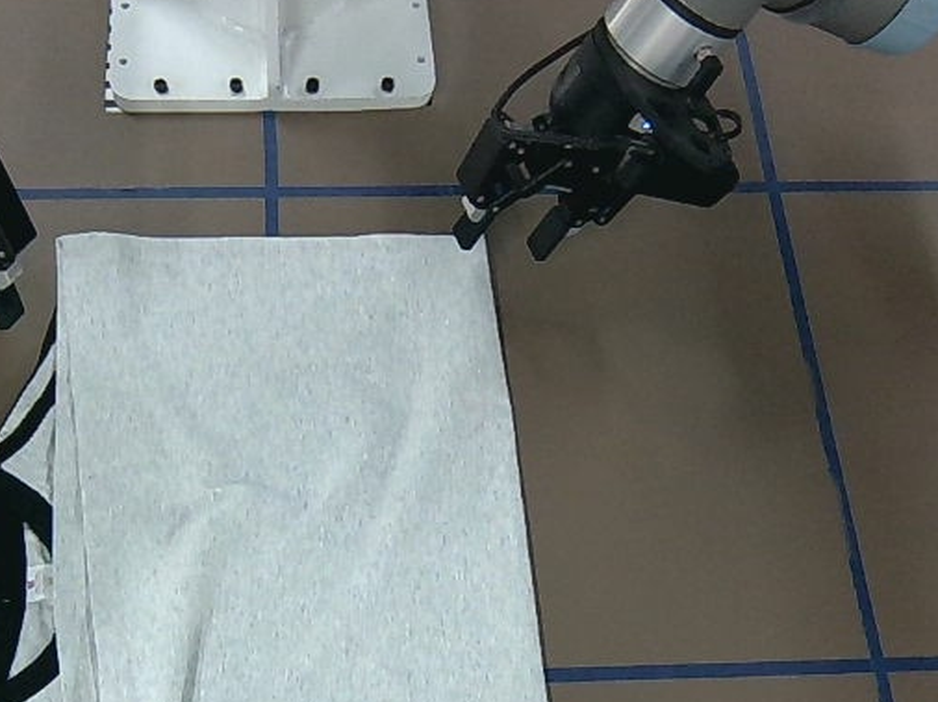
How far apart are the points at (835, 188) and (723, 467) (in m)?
0.28
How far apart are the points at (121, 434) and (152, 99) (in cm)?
30.2
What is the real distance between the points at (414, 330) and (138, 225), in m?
0.23
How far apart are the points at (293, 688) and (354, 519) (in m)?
0.13
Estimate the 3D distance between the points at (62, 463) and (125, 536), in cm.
6.9
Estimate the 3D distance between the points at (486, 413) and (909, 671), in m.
0.33
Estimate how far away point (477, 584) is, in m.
0.86
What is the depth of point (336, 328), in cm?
93.9
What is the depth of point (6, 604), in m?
0.84
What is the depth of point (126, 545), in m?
0.87
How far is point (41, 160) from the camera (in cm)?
100.6
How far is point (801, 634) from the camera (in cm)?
87.1
